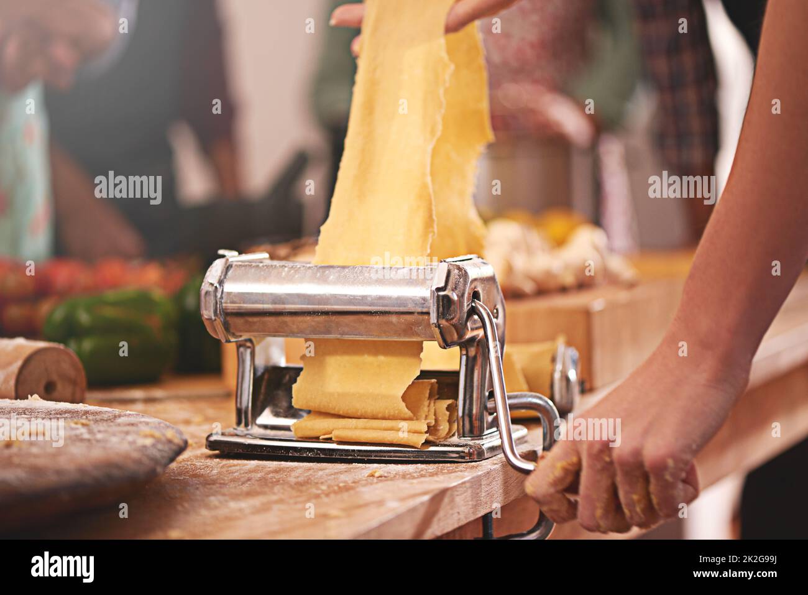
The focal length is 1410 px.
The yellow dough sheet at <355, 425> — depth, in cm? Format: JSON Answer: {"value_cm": 98.1}
